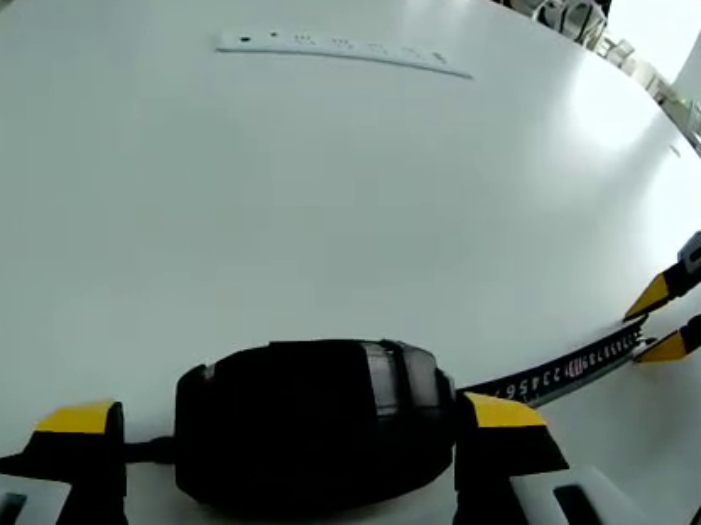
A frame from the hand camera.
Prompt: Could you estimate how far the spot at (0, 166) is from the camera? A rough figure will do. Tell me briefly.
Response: The camera is 154mm from the spot at (0, 166).

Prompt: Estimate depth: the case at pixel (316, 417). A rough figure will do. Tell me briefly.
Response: I'd estimate 72mm.

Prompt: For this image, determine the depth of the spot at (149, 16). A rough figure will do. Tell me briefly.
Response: It's roughly 295mm from the lens.

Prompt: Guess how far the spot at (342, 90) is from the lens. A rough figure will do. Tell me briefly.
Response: About 275mm from the camera.

